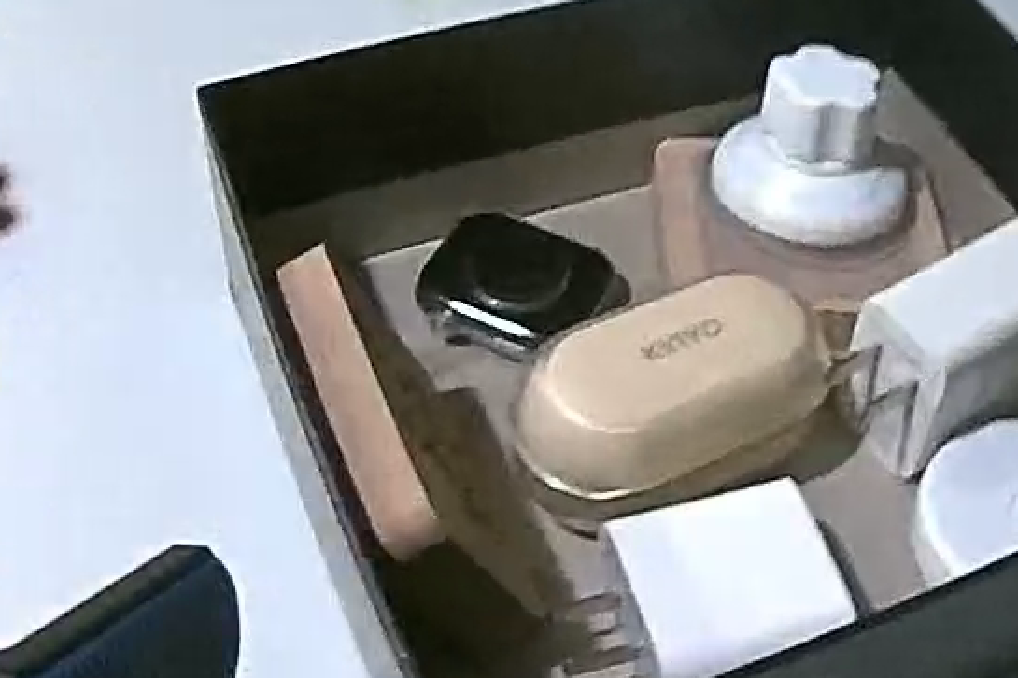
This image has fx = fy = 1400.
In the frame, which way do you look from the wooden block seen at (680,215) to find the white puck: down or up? down
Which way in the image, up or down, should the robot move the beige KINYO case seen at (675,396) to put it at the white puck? down
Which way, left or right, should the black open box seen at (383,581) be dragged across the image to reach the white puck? right
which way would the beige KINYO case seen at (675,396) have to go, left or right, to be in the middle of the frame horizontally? left
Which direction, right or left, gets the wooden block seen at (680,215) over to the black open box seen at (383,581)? left
